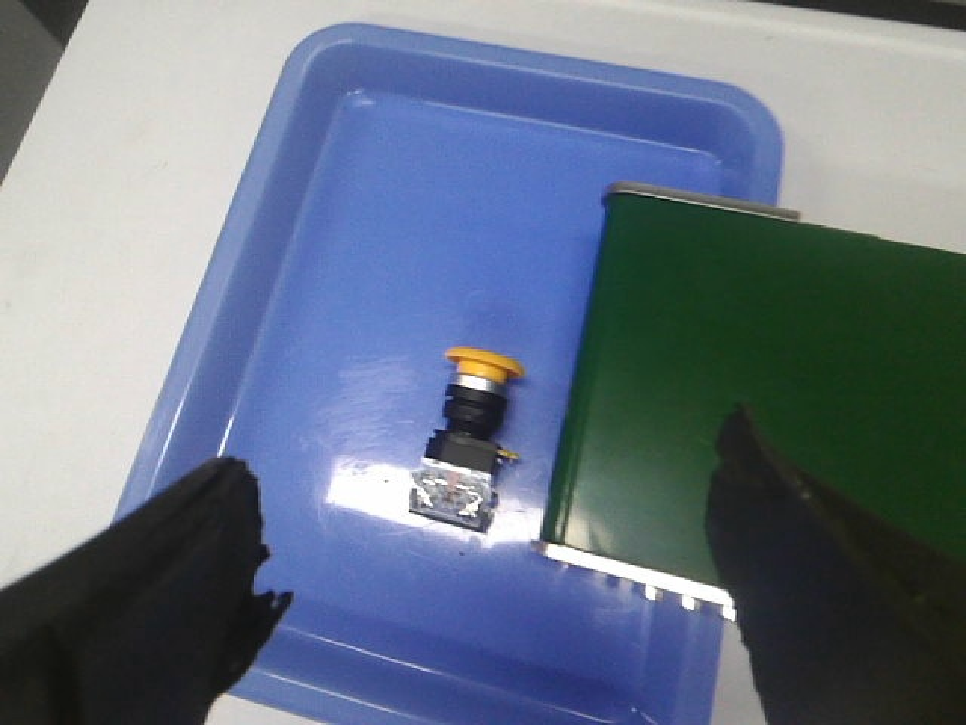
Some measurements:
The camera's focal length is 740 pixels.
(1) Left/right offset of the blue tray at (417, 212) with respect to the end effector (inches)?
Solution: left: 1.3 inches
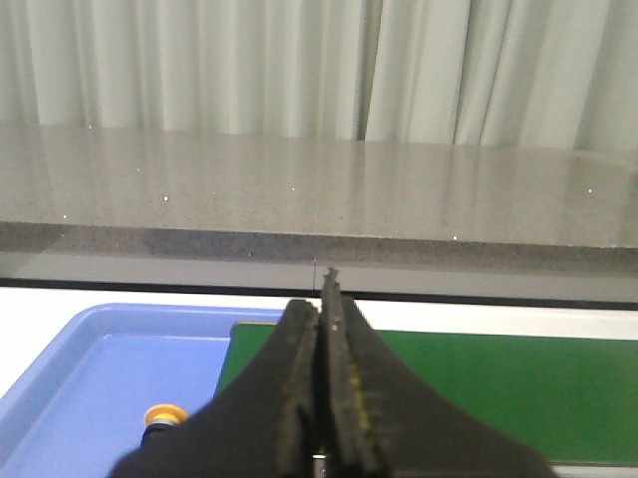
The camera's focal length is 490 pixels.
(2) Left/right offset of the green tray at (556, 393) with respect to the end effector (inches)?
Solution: right: 7.6 inches
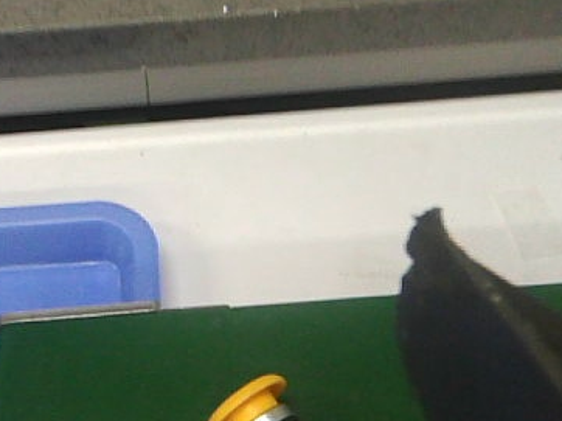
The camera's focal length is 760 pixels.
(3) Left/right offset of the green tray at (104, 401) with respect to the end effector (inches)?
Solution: left: 1.1 inches
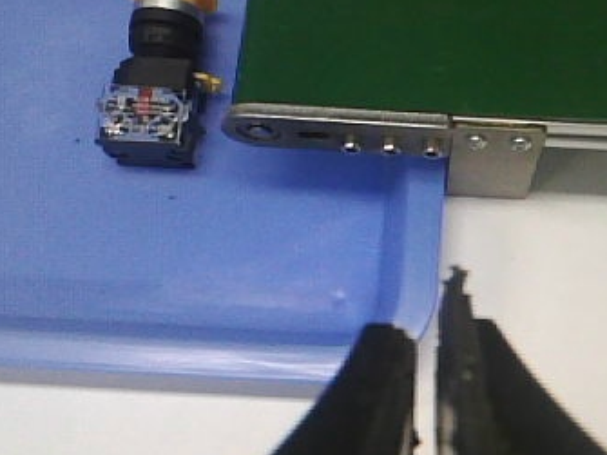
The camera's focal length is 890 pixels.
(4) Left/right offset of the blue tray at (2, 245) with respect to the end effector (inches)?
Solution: left: 6.5 inches
